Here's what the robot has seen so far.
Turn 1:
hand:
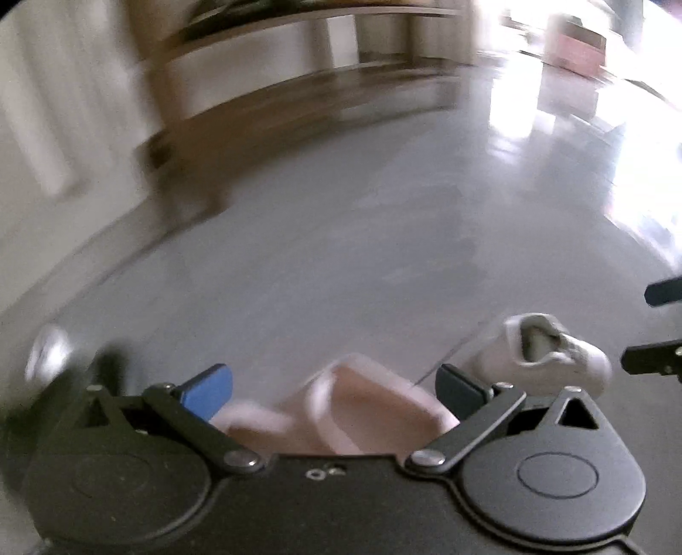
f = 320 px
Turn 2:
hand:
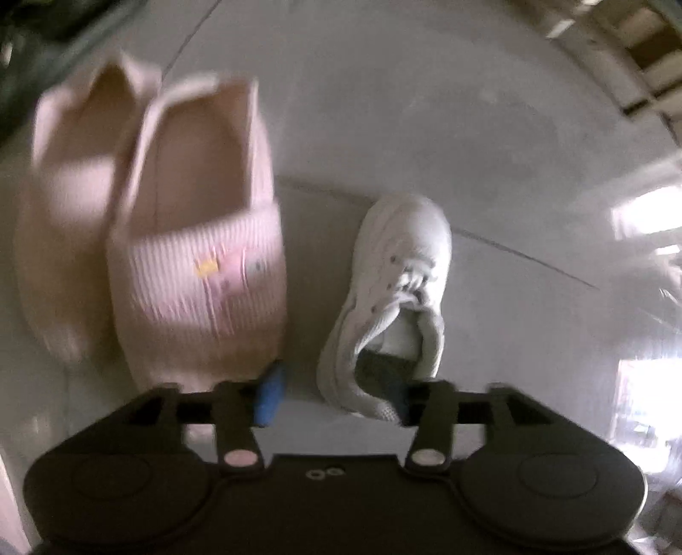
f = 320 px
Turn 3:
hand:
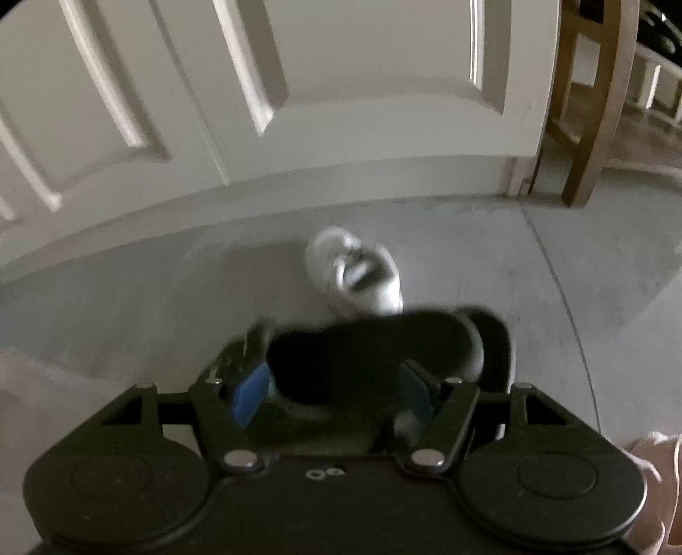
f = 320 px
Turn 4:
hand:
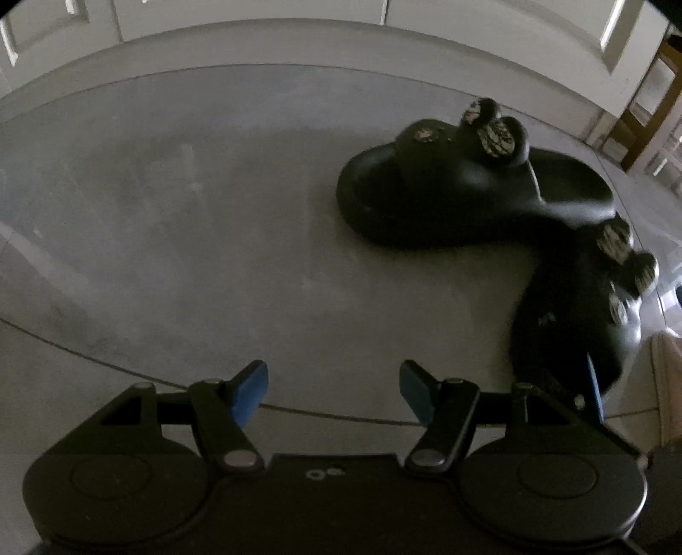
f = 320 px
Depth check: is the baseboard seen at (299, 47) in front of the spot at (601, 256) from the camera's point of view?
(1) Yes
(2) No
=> (2) No
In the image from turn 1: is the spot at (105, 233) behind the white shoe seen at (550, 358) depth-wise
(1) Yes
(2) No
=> (1) Yes
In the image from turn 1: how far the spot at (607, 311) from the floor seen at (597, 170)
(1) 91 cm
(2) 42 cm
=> (2) 42 cm
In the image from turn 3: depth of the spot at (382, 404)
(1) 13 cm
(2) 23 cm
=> (2) 23 cm
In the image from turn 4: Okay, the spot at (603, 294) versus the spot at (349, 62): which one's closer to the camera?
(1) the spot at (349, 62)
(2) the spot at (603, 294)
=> (2) the spot at (603, 294)
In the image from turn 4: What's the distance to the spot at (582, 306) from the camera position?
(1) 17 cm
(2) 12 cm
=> (1) 17 cm
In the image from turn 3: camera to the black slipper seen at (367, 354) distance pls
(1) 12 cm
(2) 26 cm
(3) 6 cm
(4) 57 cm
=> (2) 26 cm
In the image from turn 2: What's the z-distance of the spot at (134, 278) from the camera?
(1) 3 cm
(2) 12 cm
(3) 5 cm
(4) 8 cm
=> (2) 12 cm
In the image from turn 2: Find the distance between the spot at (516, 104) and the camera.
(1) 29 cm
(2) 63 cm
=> (1) 29 cm
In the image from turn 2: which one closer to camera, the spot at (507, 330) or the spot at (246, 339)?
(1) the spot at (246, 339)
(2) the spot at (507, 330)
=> (1) the spot at (246, 339)
